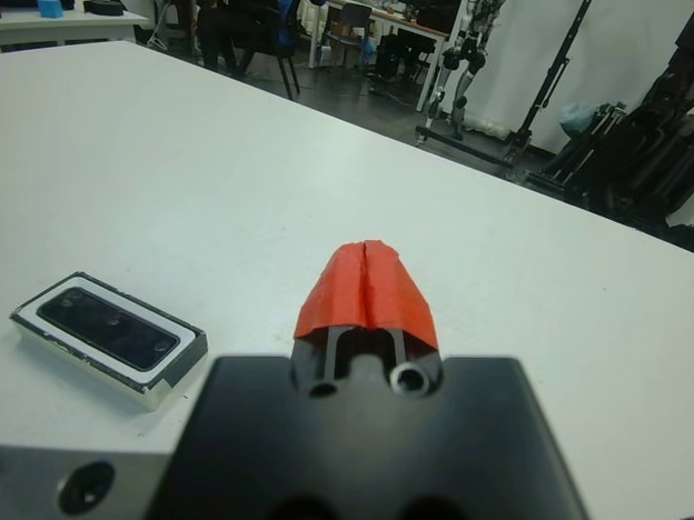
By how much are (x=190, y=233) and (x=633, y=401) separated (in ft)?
1.39

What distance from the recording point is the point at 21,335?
0.22m

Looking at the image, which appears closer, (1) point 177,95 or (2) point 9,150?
(2) point 9,150

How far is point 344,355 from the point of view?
7.0cm

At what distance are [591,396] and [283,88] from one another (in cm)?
343.6

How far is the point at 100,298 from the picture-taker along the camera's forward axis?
0.23 m

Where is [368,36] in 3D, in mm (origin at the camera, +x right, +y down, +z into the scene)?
(241, -2438, 3746)

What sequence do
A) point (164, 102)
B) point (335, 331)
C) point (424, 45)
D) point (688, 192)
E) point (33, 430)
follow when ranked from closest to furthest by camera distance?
1. point (335, 331)
2. point (33, 430)
3. point (164, 102)
4. point (688, 192)
5. point (424, 45)

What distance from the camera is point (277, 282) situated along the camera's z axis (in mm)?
296

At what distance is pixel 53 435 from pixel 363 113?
334.9 cm

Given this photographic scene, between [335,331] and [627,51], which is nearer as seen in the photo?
[335,331]

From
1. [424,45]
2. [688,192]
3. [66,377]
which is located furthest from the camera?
[424,45]

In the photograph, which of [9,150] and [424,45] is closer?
[9,150]

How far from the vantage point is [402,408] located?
0.05 metres

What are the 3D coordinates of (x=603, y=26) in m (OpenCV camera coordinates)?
(1.937, -1.773, 2.466)

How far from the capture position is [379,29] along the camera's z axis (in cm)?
378.3

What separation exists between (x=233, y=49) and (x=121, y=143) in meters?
2.86

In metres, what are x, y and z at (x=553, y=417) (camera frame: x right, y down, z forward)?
(0.157, 0.120, 0.238)

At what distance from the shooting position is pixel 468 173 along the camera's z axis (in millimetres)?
581

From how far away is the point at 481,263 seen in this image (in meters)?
0.38

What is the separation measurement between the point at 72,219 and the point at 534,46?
3.50m

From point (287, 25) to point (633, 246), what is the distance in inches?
116.45

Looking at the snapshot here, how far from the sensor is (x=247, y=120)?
1.871 ft
